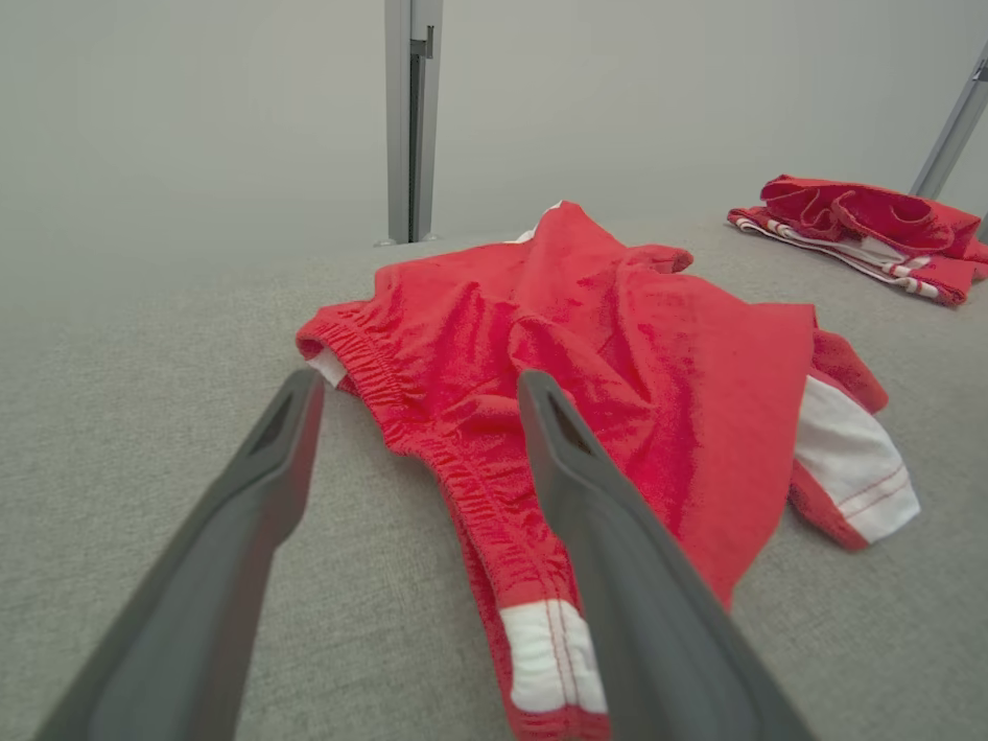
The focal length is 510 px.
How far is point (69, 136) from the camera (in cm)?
54.9
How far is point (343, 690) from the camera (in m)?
0.152
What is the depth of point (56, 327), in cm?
30.9
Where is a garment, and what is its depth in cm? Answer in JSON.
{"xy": [658, 353], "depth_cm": 21.4}
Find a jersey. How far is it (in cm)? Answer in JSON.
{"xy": [866, 224], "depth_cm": 39.1}
